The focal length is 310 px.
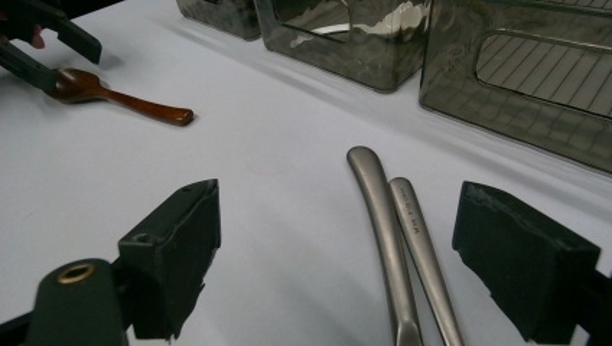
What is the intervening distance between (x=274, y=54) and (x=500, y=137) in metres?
0.207

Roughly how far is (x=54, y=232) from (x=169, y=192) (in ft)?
0.235

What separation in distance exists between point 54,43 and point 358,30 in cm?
41.1

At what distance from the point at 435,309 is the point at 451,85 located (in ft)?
0.435

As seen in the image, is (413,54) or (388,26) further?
(413,54)

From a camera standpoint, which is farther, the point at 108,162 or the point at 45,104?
the point at 45,104

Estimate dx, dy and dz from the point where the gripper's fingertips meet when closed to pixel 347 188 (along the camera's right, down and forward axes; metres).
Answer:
(0.015, 0.002, 0.067)

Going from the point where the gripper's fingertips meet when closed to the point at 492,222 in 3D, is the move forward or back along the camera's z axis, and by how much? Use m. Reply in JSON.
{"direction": "back", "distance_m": 0.032}

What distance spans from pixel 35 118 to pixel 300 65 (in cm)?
24.7

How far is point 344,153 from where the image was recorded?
0.650ft

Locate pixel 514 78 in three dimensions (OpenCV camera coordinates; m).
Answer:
(0.152, -0.069, 0.226)

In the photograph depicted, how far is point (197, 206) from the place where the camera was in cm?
7.5

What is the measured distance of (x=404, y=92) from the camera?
0.758 feet

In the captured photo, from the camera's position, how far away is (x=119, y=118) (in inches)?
10.42

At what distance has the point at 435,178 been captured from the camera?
0.175 meters

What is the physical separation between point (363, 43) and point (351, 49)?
0.041 ft

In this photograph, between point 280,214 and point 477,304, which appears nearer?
point 477,304

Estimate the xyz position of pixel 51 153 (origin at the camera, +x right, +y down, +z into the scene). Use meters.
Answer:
(-0.200, -0.015, 0.245)

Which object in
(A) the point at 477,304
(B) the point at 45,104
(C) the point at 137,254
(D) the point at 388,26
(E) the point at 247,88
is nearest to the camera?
(C) the point at 137,254

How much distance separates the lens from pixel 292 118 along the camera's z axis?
0.230 metres

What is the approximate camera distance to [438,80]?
19.6cm

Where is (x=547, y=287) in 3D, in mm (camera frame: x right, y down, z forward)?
(50, 24, 64)

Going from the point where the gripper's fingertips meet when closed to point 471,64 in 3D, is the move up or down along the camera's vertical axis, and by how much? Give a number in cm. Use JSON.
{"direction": "up", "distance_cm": 6.8}

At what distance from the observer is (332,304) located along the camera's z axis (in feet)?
0.449

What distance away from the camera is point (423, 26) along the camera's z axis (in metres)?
0.219

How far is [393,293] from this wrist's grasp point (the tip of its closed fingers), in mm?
58

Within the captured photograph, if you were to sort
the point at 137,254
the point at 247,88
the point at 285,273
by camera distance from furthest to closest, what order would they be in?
1. the point at 247,88
2. the point at 285,273
3. the point at 137,254
